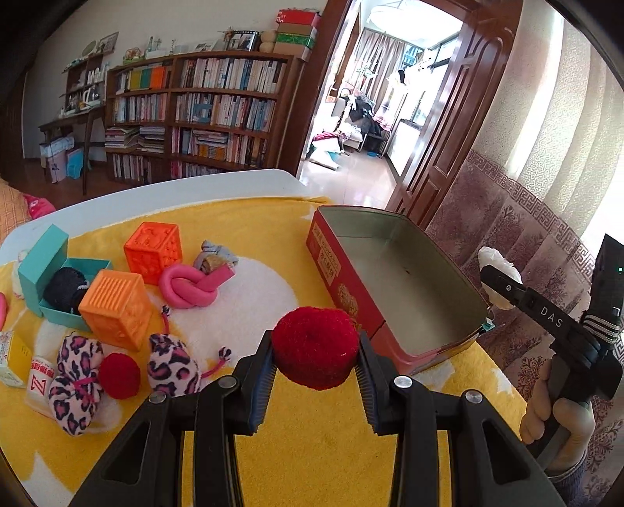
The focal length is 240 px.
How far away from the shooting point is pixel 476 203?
26.63 inches

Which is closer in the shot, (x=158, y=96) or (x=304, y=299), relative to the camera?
(x=304, y=299)

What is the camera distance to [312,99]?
1.201 meters

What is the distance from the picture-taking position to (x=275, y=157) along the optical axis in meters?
1.427

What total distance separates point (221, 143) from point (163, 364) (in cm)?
158.5

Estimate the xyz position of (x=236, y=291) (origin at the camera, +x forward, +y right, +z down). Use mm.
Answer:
(259, -88, 19)

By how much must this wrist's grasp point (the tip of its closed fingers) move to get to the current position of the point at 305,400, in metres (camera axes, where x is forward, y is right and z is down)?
(0.057, -0.008, 0.074)

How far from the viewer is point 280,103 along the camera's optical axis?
1.094 m

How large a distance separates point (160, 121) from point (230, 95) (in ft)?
1.943

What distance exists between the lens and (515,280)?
156 mm

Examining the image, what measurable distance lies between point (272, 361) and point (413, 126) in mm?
4411

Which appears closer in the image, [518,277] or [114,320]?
[114,320]

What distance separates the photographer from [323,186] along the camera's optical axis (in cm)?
234.8

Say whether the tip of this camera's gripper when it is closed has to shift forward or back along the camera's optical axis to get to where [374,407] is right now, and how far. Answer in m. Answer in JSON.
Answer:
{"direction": "back", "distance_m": 0.061}

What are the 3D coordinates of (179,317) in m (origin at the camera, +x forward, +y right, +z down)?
(0.214, -0.139, 0.044)

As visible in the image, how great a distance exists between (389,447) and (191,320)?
22.4 cm

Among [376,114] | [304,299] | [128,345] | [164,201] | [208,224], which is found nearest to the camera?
[128,345]

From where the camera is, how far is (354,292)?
237 millimetres

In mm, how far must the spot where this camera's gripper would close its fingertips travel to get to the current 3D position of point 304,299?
145

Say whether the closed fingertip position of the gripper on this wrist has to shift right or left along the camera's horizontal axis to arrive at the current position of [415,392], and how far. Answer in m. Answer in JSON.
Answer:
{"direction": "right", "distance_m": 0.034}

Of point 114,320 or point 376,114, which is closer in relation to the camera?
point 114,320

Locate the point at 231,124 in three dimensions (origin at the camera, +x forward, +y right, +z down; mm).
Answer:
(1226, -527, -939)

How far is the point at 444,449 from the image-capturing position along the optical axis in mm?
163

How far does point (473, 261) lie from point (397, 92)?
4027 mm

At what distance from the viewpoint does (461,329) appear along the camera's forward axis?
0.291m

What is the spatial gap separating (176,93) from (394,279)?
1.756m

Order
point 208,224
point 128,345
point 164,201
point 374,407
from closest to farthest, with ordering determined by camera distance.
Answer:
point 374,407 → point 128,345 → point 208,224 → point 164,201
